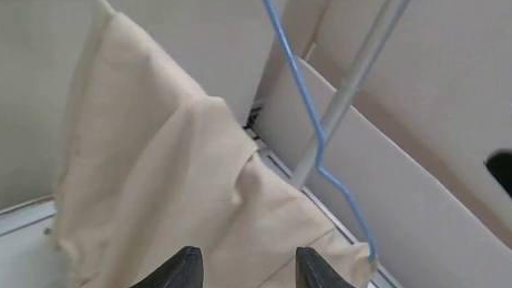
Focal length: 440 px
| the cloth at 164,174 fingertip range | 170 millimeters |
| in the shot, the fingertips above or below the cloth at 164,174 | below |
